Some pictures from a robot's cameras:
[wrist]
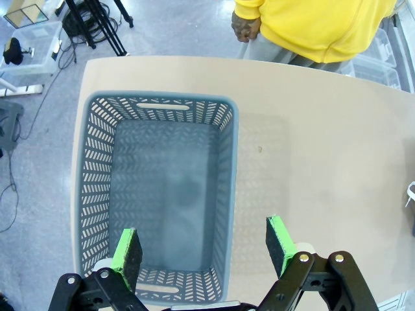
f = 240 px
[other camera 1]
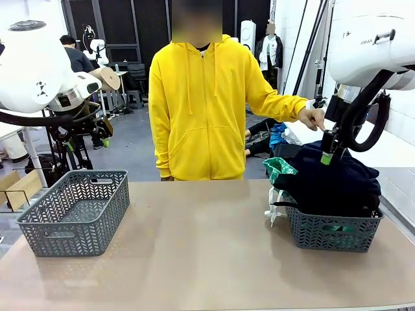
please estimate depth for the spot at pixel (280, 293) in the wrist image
Approximately 0.073m
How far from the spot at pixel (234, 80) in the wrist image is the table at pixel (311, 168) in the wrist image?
Approximately 0.237m
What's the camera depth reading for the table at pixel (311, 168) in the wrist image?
Approximately 0.444m
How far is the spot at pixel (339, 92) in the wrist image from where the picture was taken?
Approximately 0.464m
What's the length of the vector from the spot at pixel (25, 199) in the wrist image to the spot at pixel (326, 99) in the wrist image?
Approximately 1.751m
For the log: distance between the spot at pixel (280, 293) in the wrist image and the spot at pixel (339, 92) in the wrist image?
Approximately 0.517m
